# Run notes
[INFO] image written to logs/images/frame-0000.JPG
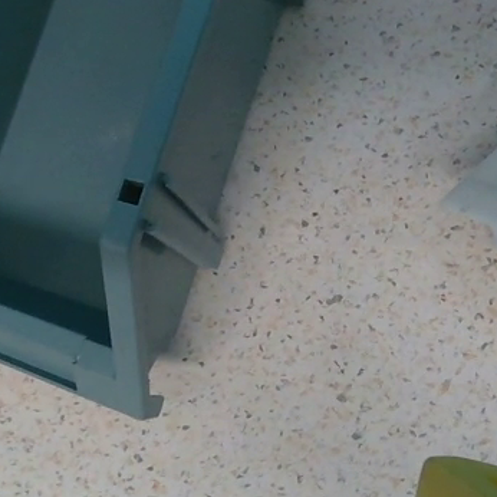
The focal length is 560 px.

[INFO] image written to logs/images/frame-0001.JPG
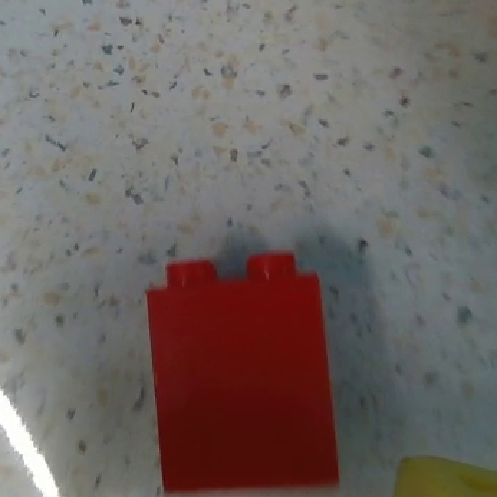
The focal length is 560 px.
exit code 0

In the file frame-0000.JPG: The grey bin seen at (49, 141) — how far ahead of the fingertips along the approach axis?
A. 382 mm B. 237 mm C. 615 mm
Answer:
B
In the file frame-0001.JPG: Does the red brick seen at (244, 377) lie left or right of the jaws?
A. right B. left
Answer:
A
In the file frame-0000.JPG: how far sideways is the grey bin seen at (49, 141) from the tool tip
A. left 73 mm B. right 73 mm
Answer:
A
